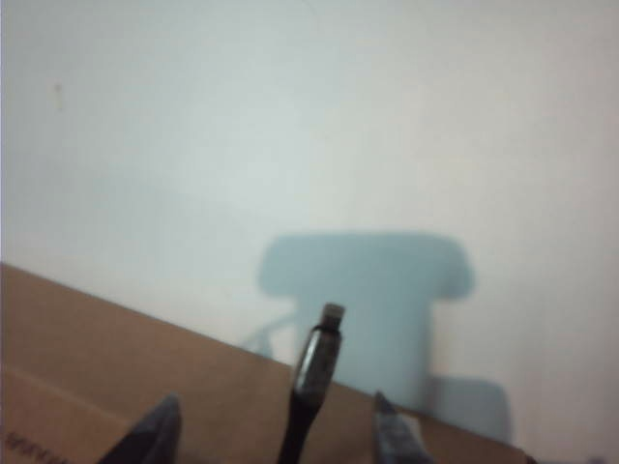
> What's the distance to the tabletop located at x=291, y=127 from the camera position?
18.7 cm.
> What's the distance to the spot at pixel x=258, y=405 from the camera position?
15.8 cm.
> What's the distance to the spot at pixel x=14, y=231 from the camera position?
23.6 cm.
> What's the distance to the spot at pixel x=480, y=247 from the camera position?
16.7 cm.
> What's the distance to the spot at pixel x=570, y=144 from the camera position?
15.6 cm.
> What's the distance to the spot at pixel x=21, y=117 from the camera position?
23.1 cm.
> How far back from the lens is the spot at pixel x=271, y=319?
19.4 cm.
